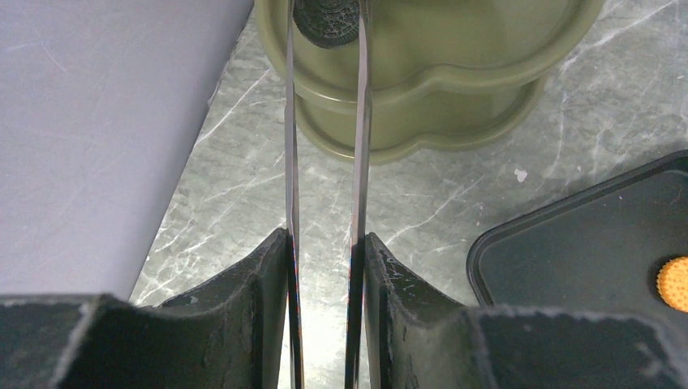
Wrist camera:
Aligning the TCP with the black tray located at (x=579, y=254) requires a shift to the right.
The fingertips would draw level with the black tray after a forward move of 8.4 centimeters.
